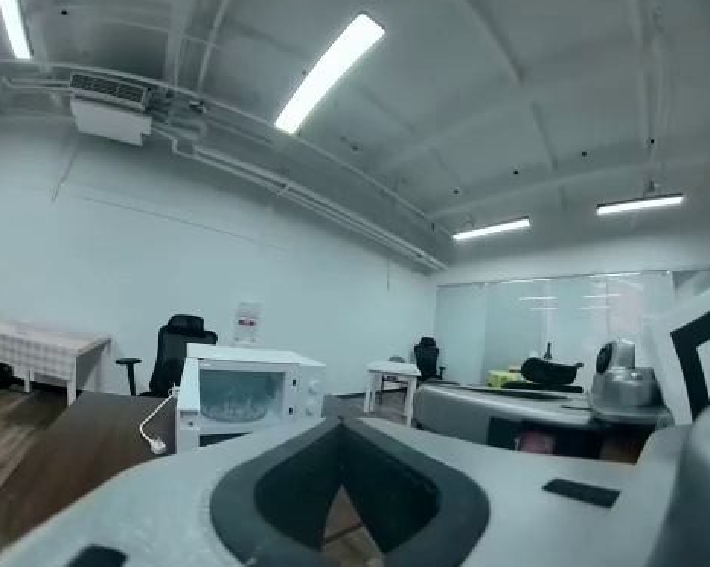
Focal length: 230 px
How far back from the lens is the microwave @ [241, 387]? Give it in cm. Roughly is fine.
67
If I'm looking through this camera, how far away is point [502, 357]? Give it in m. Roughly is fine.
3.64
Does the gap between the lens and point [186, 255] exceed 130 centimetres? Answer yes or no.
yes
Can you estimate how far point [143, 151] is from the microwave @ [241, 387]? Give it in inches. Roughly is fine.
122
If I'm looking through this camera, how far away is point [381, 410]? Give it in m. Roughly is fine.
3.03
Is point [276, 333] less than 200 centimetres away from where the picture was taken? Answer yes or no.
no
